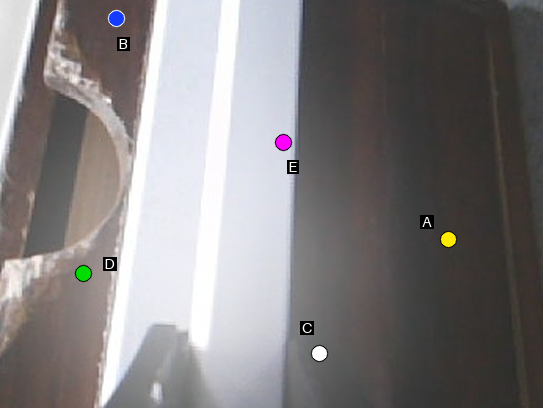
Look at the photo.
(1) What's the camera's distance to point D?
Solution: 14.4 centimeters.
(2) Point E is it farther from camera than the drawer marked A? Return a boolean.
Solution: False
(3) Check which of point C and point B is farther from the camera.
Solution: Point B.
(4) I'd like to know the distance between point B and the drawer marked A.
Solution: 17.6 centimeters.
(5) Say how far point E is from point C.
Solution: 3.0 centimeters.
